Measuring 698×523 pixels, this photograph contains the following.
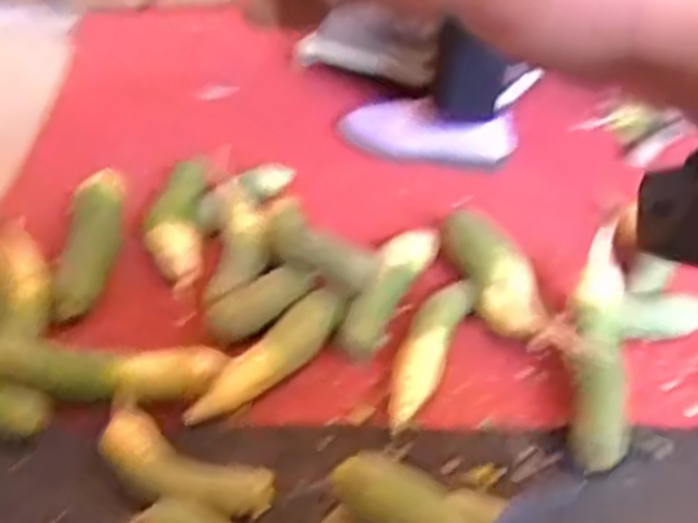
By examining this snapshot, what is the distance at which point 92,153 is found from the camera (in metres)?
1.68

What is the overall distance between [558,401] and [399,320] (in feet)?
0.71

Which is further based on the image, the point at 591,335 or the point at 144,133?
the point at 144,133

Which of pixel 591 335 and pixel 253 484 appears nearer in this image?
pixel 253 484

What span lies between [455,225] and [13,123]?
0.96 meters

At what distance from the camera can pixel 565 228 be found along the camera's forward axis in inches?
52.62

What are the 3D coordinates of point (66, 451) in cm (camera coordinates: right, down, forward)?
(-27.2, 18.3, 89.6)

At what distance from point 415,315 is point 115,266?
398mm

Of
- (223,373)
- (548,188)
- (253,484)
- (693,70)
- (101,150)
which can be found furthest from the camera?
(101,150)

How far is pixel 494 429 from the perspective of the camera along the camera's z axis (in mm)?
940

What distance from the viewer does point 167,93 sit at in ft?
5.32

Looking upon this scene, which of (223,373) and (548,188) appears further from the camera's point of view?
(548,188)

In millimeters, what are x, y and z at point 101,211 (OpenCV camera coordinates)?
(-304, -61, 1152)

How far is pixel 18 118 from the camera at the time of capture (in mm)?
1680

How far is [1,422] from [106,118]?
0.88 metres

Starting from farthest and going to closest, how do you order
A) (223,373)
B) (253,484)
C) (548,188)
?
(548,188)
(223,373)
(253,484)

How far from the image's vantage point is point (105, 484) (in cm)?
88.0

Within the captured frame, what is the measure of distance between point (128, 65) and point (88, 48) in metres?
0.09

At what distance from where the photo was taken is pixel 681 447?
35.21 inches

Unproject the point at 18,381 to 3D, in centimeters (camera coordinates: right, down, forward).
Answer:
(-33.3, 12.1, 94.3)

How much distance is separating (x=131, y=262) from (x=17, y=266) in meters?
0.14

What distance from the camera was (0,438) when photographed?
0.89m

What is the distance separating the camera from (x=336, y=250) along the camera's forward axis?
1.04 metres
